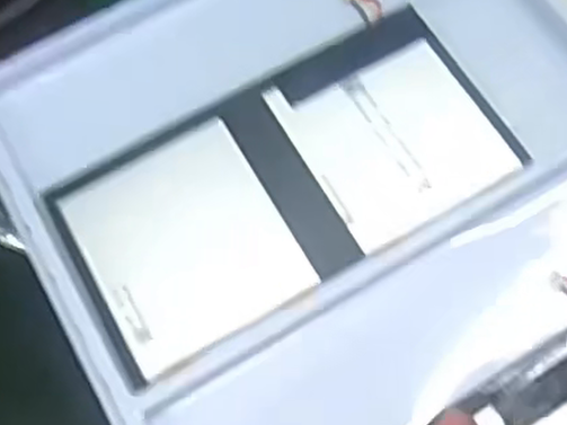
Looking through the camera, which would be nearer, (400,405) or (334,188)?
(400,405)

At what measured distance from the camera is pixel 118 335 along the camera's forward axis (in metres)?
0.31

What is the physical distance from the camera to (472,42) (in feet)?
1.16

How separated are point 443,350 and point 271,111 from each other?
12.0cm

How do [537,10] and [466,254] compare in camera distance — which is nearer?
[466,254]

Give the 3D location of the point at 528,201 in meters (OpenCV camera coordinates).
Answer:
(0.095, -0.004, 0.317)

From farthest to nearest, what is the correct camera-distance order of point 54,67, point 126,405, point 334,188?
point 54,67, point 334,188, point 126,405

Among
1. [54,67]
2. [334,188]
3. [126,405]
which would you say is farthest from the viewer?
[54,67]

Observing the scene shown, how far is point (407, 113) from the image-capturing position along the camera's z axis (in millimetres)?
341

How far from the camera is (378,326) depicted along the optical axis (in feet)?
1.00

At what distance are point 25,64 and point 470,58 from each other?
7.49 inches

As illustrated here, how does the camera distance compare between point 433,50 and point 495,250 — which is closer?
point 495,250

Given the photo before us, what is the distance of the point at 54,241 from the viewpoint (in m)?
0.32

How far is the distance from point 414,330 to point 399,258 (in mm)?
29

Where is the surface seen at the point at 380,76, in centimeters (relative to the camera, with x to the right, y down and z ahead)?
(4.1, -5.8, 34.8)

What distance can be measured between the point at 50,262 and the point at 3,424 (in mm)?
213

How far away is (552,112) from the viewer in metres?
0.33

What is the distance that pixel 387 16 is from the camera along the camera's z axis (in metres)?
0.36

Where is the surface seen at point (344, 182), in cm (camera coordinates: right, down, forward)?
(2.4, -1.2, 32.7)

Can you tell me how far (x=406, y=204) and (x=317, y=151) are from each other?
0.138 ft

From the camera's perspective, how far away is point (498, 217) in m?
0.32

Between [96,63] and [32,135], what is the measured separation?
0.136 feet

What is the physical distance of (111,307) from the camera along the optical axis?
1.029 feet
